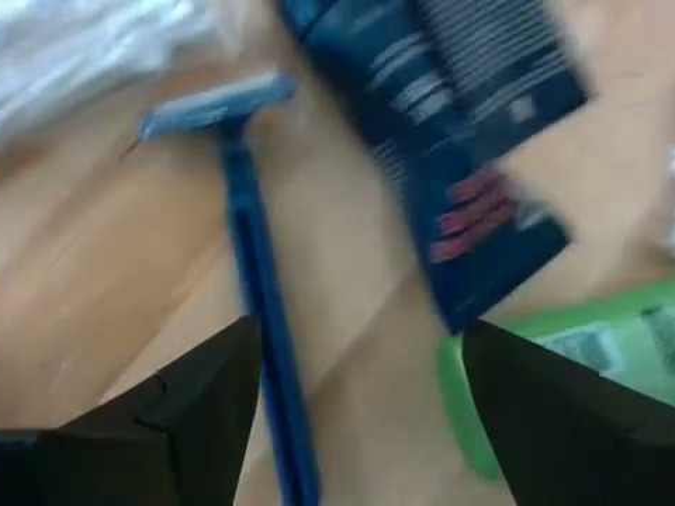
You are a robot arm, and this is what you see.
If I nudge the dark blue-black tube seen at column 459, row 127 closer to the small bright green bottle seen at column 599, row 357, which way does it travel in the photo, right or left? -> Right
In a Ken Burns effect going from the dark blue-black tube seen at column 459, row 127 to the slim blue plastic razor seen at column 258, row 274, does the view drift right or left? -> Left
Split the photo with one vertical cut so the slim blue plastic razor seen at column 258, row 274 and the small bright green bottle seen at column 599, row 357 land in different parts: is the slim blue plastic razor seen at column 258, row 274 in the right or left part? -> Left
